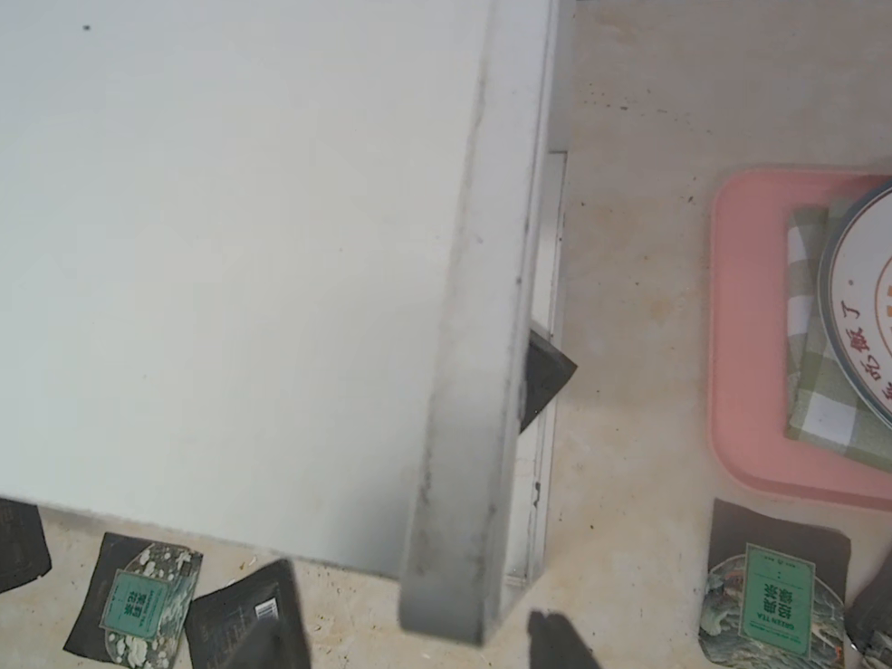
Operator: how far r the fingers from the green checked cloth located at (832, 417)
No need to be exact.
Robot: 382 millimeters
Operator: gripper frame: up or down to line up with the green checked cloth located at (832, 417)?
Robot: down
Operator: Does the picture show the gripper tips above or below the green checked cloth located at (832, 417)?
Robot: below
